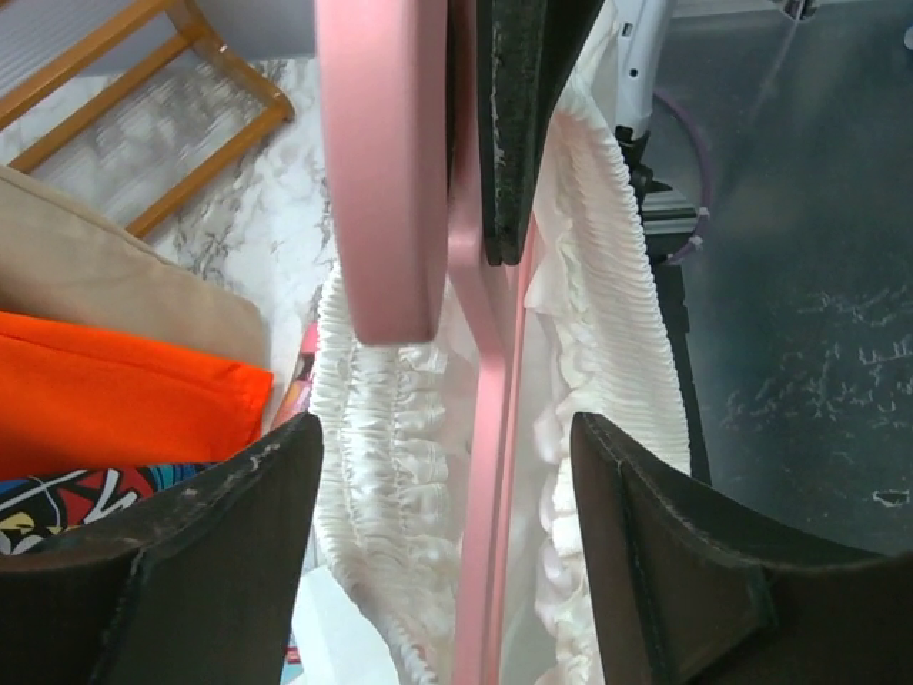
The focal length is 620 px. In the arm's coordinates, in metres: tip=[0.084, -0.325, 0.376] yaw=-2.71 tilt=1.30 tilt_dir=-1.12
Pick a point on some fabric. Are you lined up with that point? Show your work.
Fabric: at (13, 396)
Spot straight below the gripper: (511, 566)
Error right in the picture ≈ -0.241 m
Error up in the picture ≈ 0.065 m
Picture right, in the arm's axes = (cos(yaw), sin(yaw)) = (cos(-2.71), sin(-2.71)) = (-0.908, -0.418)
Picture up, in the arm's axes = (-sin(yaw), cos(yaw)) = (0.418, -0.908)
Move = error right × picture right + error up × picture up = -0.241 × (-0.908, -0.418) + 0.065 × (0.418, -0.908) = (0.246, 0.042) m
Target = tip + move = (0.084, -0.325) + (0.246, 0.042) = (0.330, -0.283) m
Distance to move = √(0.246² + 0.042²) = 0.250 m
Lined up (within 0.02 m)? 0.250 ≥ 0.02, so no
